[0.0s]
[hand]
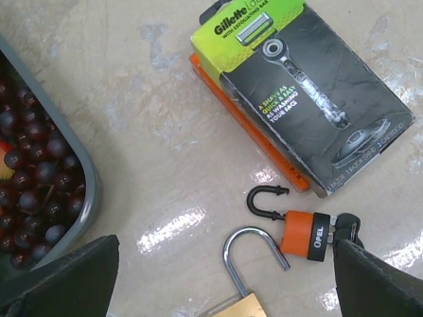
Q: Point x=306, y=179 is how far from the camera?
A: 315mm
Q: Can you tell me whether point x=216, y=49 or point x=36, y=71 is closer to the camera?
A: Point x=216, y=49
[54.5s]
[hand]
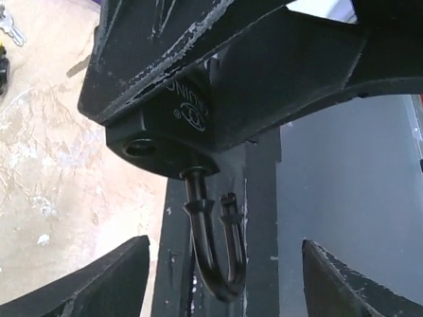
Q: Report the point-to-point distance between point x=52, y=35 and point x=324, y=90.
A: 384mm
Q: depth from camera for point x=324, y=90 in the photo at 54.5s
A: 146mm
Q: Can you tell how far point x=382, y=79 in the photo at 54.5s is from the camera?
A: 137mm
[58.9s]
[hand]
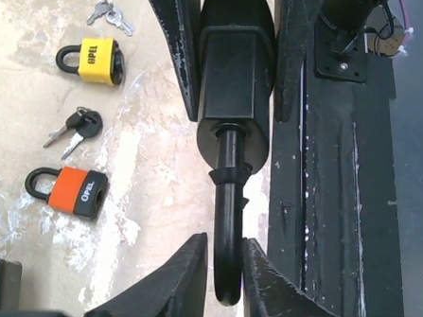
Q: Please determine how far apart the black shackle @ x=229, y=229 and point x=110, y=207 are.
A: 287mm
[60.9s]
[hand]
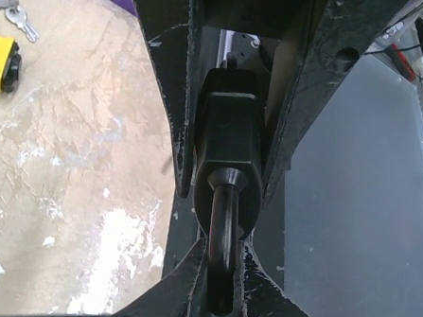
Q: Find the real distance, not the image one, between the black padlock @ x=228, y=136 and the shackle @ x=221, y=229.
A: 34mm
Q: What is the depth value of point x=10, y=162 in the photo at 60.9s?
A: 340mm
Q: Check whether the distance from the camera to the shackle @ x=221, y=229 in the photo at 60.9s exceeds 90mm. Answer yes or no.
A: Yes
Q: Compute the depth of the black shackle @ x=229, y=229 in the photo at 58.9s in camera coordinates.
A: 111mm
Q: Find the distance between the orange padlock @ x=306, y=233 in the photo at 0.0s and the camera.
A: 336mm
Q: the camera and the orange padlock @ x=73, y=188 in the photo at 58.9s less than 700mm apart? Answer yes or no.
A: Yes
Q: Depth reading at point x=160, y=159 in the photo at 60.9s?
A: 422mm
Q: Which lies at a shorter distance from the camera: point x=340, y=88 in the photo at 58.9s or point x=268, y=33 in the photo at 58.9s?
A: Point x=268, y=33 in the photo at 58.9s
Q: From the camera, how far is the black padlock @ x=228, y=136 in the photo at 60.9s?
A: 128mm
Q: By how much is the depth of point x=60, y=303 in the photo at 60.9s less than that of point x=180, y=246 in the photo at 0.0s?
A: 64mm
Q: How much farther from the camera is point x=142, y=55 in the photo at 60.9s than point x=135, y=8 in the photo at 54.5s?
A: 358mm
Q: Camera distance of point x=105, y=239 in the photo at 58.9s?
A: 363mm
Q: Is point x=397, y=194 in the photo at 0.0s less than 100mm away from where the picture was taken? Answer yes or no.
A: No
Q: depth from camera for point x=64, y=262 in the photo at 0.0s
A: 112mm
